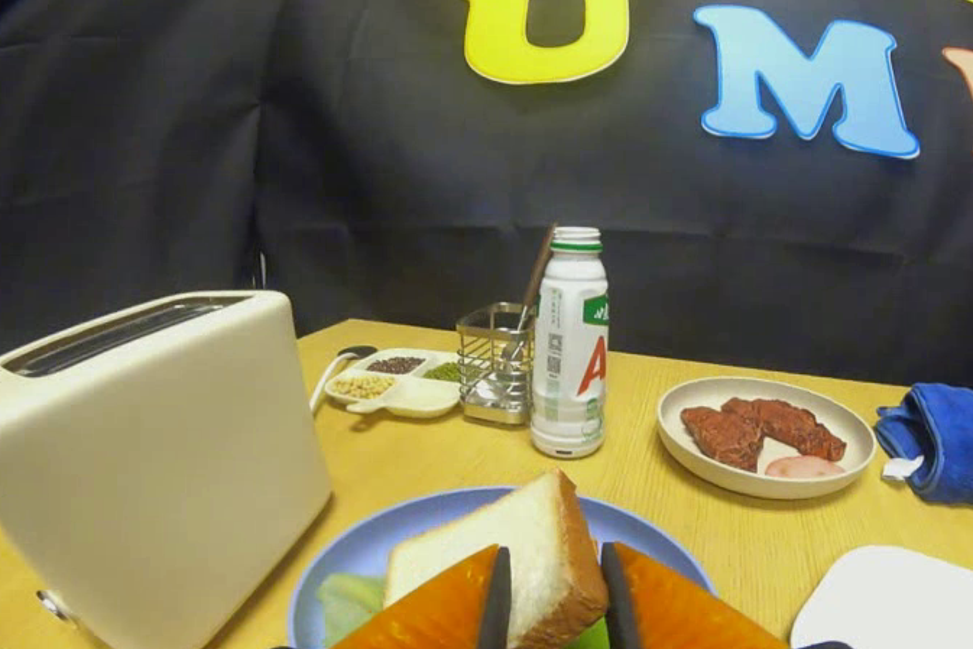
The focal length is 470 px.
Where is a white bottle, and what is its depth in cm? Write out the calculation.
Pixel: (571, 347)
Edges: (534, 341), (608, 344)
Span in the image = √((608 - 534)² + (344 - 341)²) = 74 px
Physical span ≈ 5.9 cm
Depth = focal length × physical span / span in the image = 470 × 5.9 / 74 = 37.5 cm
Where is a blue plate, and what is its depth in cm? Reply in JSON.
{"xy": [375, 531], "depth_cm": 23.7}
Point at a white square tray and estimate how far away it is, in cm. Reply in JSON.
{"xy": [902, 622], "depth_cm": 17.3}
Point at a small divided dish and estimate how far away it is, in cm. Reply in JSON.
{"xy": [398, 380], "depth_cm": 52.5}
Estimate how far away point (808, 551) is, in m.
0.271
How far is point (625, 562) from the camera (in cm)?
12.4
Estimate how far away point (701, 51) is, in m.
0.570
